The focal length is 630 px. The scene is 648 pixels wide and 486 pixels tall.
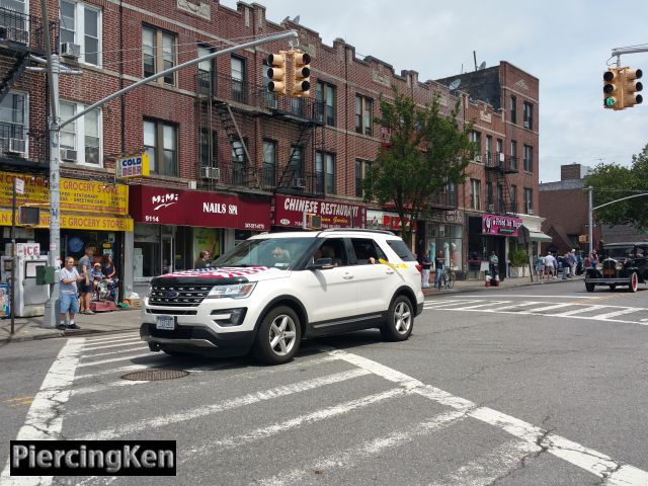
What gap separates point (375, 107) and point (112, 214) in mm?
16657

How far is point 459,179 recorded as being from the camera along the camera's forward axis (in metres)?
27.2

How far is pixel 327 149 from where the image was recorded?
29234mm

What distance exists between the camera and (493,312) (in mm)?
16344

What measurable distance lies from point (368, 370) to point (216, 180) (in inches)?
648

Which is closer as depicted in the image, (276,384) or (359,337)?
(276,384)

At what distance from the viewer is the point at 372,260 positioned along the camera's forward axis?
34.6 feet

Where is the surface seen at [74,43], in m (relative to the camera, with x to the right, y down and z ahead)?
(-7.70, -6.17, 19.53)

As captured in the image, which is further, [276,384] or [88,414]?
[276,384]

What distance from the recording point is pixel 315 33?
2856 centimetres

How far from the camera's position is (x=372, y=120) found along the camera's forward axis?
32375 mm

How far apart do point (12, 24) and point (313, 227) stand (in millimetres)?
10389

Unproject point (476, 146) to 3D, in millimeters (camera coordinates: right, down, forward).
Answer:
(6774, -4298, 28141)

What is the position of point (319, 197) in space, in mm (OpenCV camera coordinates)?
(-204, -2013, 28281)

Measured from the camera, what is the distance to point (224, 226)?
23281mm

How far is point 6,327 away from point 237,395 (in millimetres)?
10482

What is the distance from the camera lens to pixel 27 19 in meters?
17.8

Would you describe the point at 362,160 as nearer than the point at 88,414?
No

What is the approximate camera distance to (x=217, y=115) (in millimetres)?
23984

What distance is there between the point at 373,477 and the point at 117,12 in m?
19.9

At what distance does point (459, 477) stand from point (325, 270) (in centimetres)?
531

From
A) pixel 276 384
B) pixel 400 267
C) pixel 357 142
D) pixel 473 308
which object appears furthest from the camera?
pixel 357 142

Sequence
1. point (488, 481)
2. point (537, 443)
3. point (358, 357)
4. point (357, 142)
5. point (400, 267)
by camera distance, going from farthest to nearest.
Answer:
point (357, 142)
point (400, 267)
point (358, 357)
point (537, 443)
point (488, 481)
